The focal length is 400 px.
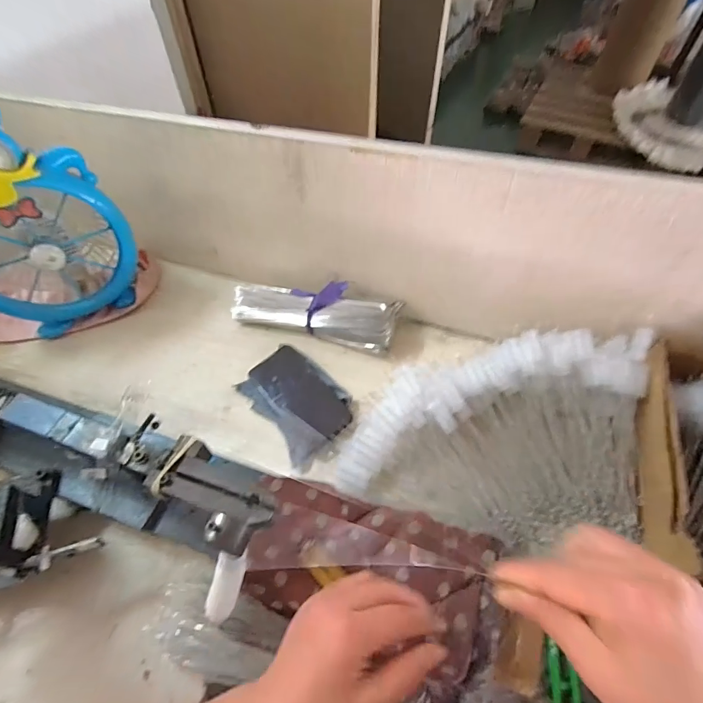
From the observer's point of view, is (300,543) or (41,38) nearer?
(300,543)

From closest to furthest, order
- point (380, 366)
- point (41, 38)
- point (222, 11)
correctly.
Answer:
point (380, 366) < point (41, 38) < point (222, 11)

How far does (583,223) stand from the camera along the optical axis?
443 mm

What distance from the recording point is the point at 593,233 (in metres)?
0.447

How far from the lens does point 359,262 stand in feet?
1.959

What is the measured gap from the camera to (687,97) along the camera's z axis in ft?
6.670

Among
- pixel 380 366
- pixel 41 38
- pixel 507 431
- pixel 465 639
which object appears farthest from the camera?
pixel 41 38

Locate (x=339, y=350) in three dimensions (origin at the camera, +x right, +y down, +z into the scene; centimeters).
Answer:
(-1.9, -0.2, 61.9)

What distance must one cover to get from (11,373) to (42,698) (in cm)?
42.9

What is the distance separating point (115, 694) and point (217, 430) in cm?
28.0

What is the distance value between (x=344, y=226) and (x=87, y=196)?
0.373m

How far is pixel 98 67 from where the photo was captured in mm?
859

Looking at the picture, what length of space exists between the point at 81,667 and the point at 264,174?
0.596 meters

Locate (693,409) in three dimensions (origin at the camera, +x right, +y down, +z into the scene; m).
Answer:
(0.423, 0.071, 0.488)

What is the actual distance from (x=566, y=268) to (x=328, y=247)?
0.326 metres

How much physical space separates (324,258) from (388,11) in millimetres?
1932

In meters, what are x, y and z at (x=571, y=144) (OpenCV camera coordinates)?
(1.249, -1.178, 2.246)

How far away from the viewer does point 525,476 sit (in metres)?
0.479

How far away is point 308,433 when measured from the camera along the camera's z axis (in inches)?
20.33

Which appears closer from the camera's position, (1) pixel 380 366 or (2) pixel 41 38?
(1) pixel 380 366

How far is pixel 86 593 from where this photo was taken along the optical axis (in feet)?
1.446

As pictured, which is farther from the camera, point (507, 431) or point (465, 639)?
point (507, 431)

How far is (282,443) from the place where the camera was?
0.524 m
